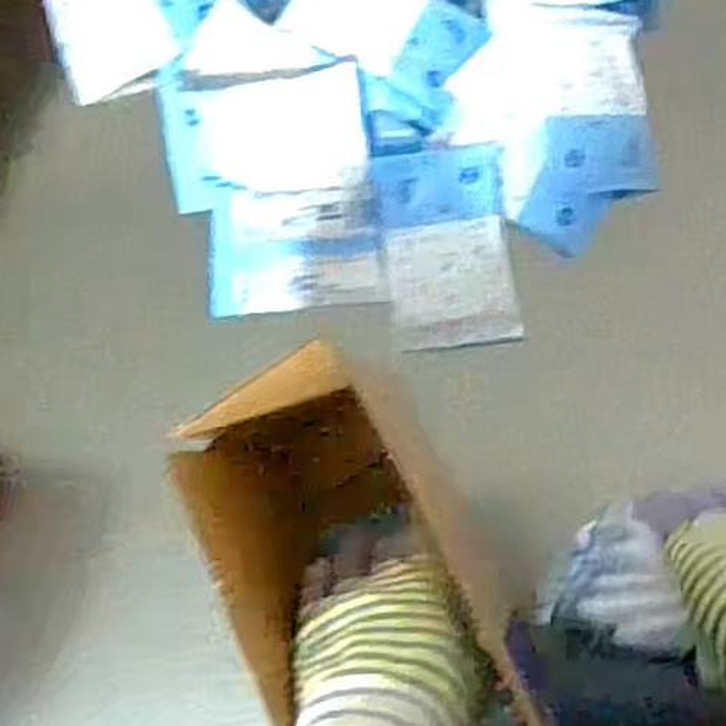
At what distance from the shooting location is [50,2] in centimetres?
69.7

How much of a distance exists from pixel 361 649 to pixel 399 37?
41.6 centimetres

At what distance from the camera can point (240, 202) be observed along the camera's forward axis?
2.126 feet

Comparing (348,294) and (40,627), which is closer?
(348,294)

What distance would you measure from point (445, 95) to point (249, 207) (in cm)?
16.0

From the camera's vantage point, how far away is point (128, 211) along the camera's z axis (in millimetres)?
887

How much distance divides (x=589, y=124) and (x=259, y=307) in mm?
262

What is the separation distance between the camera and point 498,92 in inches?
25.18

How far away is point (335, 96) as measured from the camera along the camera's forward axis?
626 millimetres

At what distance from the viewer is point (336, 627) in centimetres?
45.9

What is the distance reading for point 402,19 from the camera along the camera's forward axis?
648 millimetres

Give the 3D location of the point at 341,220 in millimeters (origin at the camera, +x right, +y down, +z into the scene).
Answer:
(-15, -100, 641)

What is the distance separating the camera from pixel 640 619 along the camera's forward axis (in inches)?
19.58

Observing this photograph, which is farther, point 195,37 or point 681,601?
point 195,37

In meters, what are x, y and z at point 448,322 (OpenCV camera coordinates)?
(0.057, -0.028, 0.611)

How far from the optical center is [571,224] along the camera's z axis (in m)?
0.63

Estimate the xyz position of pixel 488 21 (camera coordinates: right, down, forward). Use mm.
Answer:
(91, -251, 650)

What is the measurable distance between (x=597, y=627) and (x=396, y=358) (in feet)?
0.70

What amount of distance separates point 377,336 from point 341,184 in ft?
0.36

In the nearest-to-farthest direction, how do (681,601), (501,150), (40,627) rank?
(681,601)
(501,150)
(40,627)

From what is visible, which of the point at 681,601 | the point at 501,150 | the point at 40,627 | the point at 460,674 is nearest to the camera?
the point at 460,674

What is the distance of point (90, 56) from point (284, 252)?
0.21 metres

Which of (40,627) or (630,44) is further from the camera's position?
(40,627)
